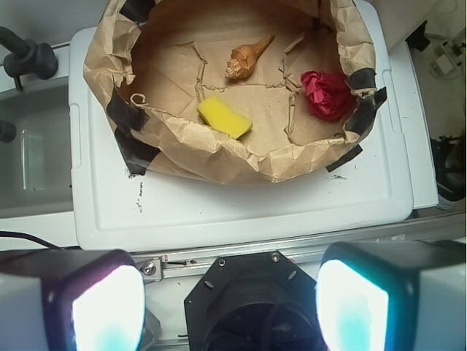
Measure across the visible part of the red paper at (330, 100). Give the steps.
Real size: about 5.7 cm
Edge pixels: (322, 72), (336, 120)
Apparent size = sqrt((336 - 322)^2 + (120 - 72)^2) = 50 px
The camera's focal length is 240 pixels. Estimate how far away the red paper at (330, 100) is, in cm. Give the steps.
Depth = focal length * real size / apparent size = 240 * 5.7 / 50 = 27.4 cm
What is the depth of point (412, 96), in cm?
29.9
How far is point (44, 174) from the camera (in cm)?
30.8
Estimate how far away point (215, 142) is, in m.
0.177
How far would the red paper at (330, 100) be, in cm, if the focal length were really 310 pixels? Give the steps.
Depth = focal length * real size / apparent size = 310 * 5.7 / 50 = 35.3 cm
